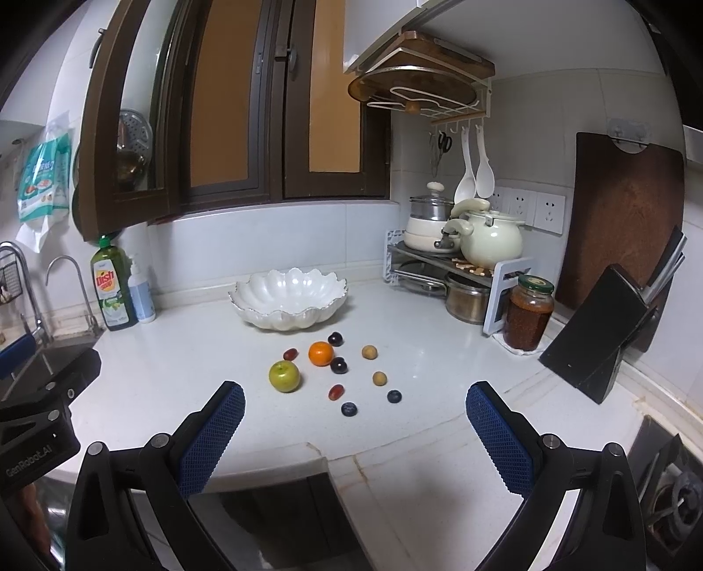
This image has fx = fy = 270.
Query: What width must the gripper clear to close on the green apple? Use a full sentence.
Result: The green apple has a width of 1.9 inches.
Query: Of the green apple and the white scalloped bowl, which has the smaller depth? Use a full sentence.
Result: In the comparison between the green apple and the white scalloped bowl, the closer to the camera is the green apple.
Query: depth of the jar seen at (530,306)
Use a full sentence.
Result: The range from the camera to the jar seen at (530,306) is 17.6 inches.
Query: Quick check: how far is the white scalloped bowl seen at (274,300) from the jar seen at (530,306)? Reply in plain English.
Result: Straight-line distance, the white scalloped bowl seen at (274,300) to the jar seen at (530,306): 23.8 inches.
